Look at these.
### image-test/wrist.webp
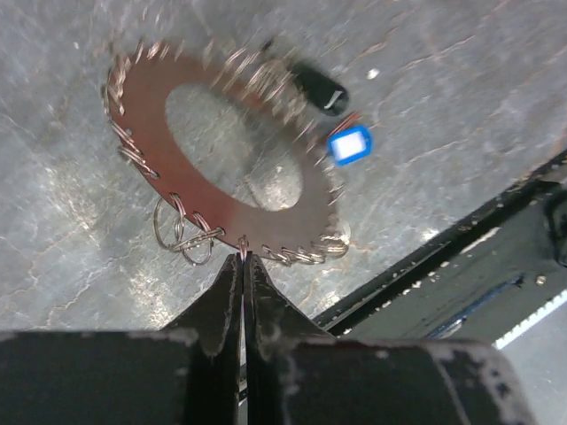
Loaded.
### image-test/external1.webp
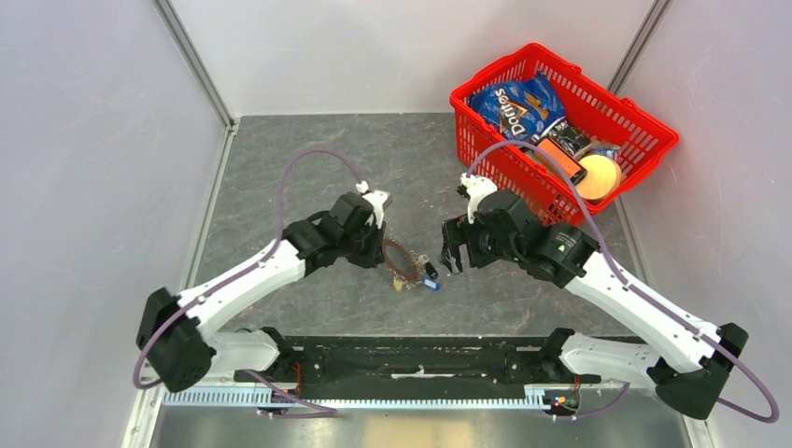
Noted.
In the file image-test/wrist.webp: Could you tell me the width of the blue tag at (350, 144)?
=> about 24 millimetres
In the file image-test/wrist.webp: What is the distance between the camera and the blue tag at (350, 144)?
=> about 280 millimetres
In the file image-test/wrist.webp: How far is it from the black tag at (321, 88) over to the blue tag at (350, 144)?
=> about 46 millimetres
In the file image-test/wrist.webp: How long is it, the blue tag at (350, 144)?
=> about 34 millimetres
